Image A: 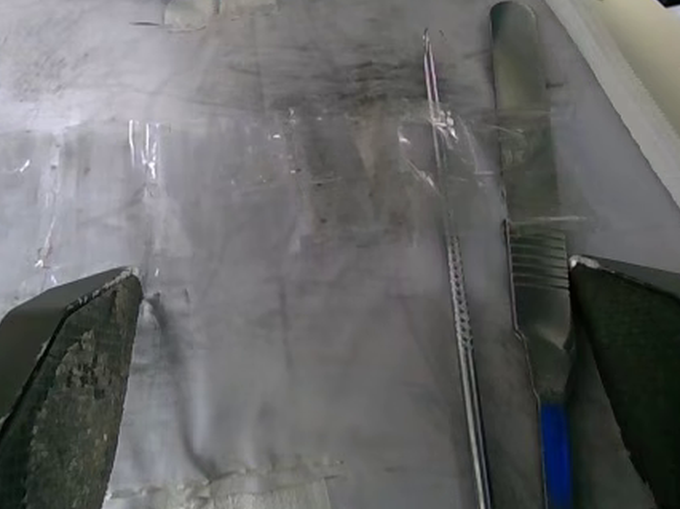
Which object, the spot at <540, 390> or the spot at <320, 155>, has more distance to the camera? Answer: The spot at <320, 155>
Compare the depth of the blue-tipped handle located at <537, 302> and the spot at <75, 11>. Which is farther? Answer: The spot at <75, 11>
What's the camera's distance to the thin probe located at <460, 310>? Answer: 4.1 inches
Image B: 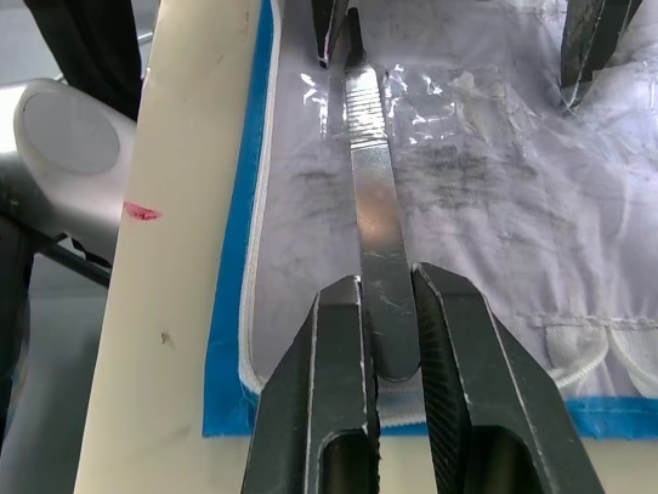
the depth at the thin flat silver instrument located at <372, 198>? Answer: 4.2 inches
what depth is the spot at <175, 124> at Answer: 5.3 inches
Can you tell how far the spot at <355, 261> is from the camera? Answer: 4.3 inches
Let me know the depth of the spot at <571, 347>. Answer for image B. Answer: 3.8 inches
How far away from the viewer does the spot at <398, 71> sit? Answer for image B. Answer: 5.4 inches
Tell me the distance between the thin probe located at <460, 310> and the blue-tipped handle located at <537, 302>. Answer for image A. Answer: 0.5 inches
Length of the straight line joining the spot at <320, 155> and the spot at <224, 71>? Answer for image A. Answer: 1.3 inches
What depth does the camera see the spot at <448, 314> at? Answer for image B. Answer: 2.9 inches
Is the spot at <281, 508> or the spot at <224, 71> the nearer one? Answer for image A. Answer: The spot at <281, 508>
